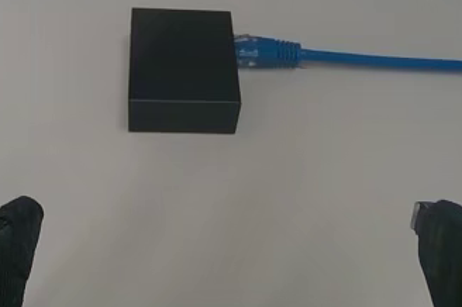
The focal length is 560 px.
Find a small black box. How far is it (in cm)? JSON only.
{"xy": [185, 78], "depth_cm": 21.6}
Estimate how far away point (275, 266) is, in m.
0.187
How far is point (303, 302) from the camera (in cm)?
17.7
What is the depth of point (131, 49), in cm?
22.3
